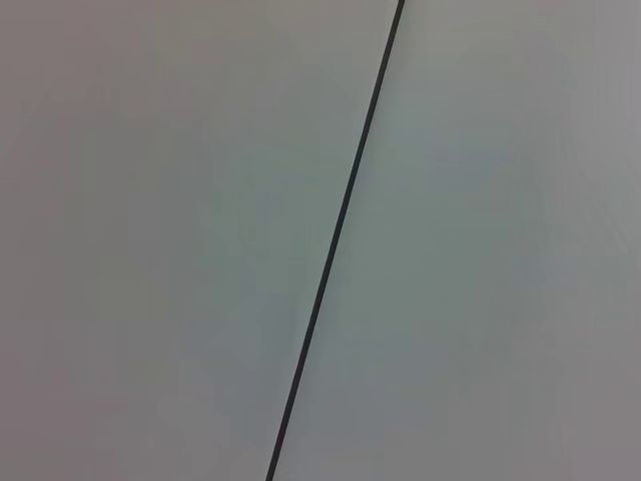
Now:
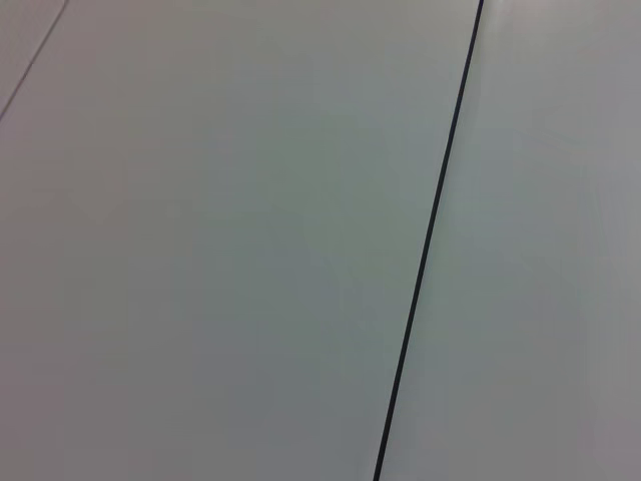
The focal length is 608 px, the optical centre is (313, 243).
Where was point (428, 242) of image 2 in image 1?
[382, 63]
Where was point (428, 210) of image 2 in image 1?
[384, 26]
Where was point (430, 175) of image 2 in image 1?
out of view
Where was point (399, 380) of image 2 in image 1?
[341, 217]
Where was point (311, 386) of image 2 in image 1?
[242, 221]
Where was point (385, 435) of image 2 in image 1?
[322, 274]
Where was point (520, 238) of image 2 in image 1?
[487, 61]
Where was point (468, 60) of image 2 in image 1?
out of view
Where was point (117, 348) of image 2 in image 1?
[15, 174]
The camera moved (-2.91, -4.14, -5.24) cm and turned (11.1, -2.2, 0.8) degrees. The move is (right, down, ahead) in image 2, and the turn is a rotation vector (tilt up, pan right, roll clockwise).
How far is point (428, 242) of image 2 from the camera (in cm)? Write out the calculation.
In image 1: (382, 63)
Lens distortion: small
Without the rotation = (382, 63) rotated by (-11.1, 2.2, -0.8) degrees = (401, 184)
Parallax in y = 184 − 242 = -58 px
Pixels from centre = 184 − 243 = -59 px
Depth = (focal length × move down − pixels from centre × move ahead) / parallax = (608 × (-4.14) − (-59) × (-5.24)) / (-58) = (-2517.12 − 309.16) / (-58) = -2826.28 / (-58) = 48.7 cm
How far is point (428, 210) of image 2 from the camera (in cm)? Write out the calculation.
In image 1: (384, 26)
Lens distortion: small
Without the rotation = (384, 26) rotated by (-11.1, 2.2, -0.8) degrees = (402, 150)
Parallax in y = 150 − 210 = -60 px
Pixels from centre = 150 − 243 = -93 px
Depth = (focal length × move down − pixels from centre × move ahead) / parallax = (608 × (-4.14) − (-93) × (-5.24)) / (-60) = (-2517.12 − 487.32) / (-60) = -3004.44 / (-60) = 50.1 cm
